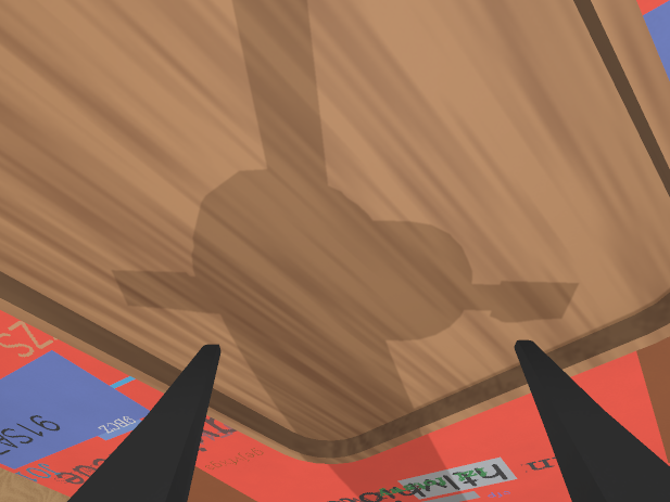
Question: Is the tray @ (326, 185) located more distant from the camera compared to the spot at pixel (632, 424)? True or false?
Answer: False

Question: Which has the larger distance to the camera, the spot at pixel (227, 347) or the spot at pixel (500, 484)?
Answer: spot at pixel (500, 484)

Question: How far from the camera would you say the spot at pixel (80, 142) is? Use cm. Just the number.
Answer: 10.3

Question: How far back from the lens is the spot at pixel (97, 80)? Use cm. Just the number.
Answer: 9.4

Question: Distance of the spot at pixel (68, 174) from the lens? Use cm. Just the number.
Answer: 10.8

